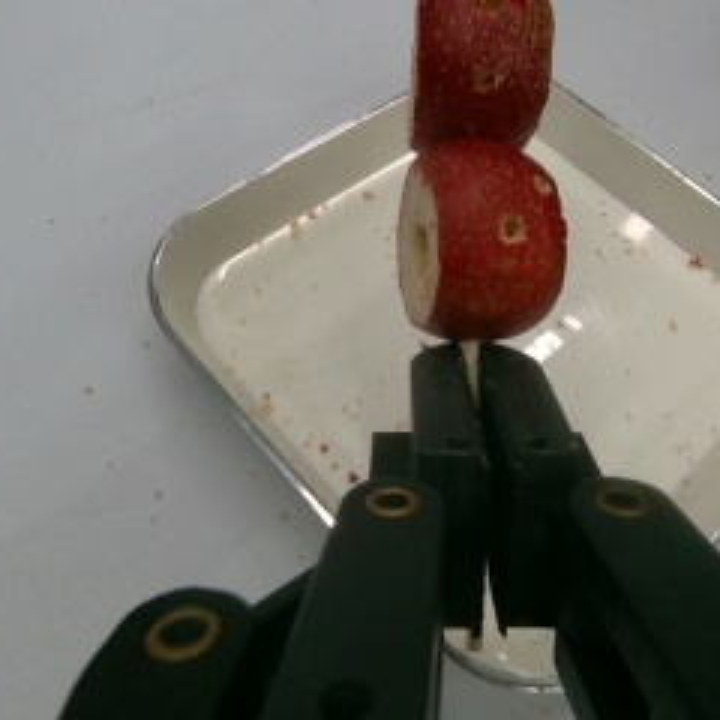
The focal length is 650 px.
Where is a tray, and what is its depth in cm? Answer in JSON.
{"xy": [691, 343], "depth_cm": 18.9}
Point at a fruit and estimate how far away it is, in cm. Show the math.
Pixel: (478, 217)
Endpoints: (481, 142), (481, 340)
Apparent span = 340 - 142 = 198 px
Actual span: about 2.8 cm
Depth = focal length * actual span / apparent span = 650 * 2.8 / 198 = 9.2 cm
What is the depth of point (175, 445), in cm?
16.2
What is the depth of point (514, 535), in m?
0.08
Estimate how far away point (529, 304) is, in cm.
9.2
